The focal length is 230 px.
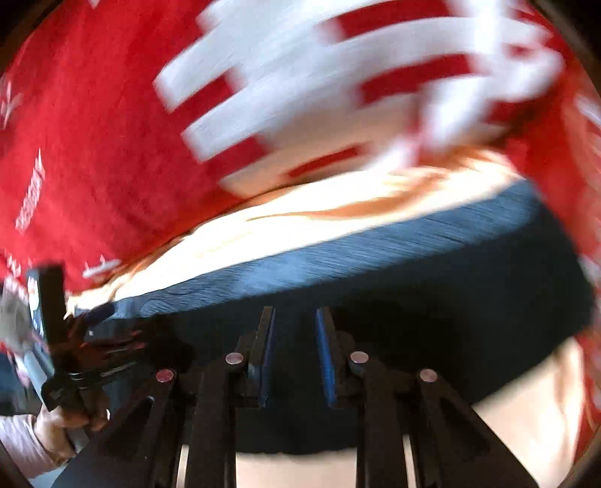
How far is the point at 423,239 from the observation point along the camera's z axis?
15.6 centimetres

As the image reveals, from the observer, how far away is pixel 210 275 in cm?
22.2

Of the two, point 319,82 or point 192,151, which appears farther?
point 192,151

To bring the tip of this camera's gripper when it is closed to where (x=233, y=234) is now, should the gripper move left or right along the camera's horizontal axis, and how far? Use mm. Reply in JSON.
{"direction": "left", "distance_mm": 62}

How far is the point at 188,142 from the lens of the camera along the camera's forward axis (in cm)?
13.3

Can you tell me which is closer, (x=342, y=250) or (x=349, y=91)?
(x=349, y=91)

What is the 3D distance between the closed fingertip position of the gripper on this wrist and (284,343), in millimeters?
54

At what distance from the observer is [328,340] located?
91 millimetres

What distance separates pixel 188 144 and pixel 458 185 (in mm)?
211

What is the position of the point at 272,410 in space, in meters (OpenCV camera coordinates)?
(-0.019, 0.123, 0.153)

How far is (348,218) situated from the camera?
7.05 inches

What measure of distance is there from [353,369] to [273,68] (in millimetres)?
151

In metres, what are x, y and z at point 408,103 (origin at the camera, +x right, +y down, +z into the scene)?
(0.072, -0.098, 0.113)

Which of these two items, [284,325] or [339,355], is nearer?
[339,355]

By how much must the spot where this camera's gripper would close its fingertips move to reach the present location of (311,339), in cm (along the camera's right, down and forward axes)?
(1.1, 2.6, 3.6)

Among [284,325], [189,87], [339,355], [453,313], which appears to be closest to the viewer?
[339,355]

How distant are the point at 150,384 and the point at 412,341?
0.503 ft

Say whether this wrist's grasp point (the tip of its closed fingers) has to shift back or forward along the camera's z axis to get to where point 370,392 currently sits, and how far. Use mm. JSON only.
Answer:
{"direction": "back", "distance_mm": 69}

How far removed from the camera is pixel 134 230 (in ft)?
0.654

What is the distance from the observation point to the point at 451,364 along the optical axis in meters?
0.120

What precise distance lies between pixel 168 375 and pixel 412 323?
0.148 metres

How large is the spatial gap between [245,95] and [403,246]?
0.149m

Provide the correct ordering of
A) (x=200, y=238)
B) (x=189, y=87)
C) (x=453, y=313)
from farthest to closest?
(x=200, y=238) > (x=453, y=313) > (x=189, y=87)

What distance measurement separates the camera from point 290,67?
98 mm

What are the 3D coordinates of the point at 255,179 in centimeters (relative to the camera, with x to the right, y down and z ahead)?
(-3.1, -5.8, 16.8)

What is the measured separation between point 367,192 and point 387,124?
0.055 m

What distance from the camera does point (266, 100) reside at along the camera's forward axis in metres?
0.114
